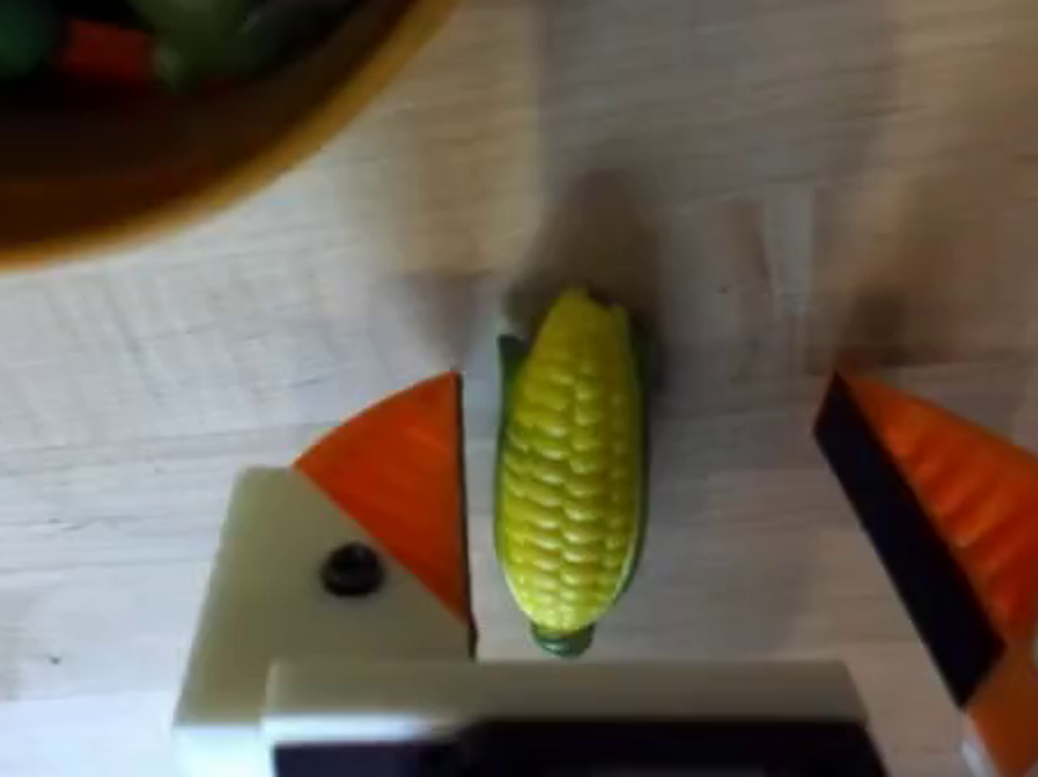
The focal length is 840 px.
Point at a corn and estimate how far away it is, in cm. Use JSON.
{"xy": [570, 464], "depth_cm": 18.1}
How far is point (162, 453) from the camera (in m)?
0.22
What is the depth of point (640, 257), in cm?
18.9
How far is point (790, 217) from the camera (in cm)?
18.3
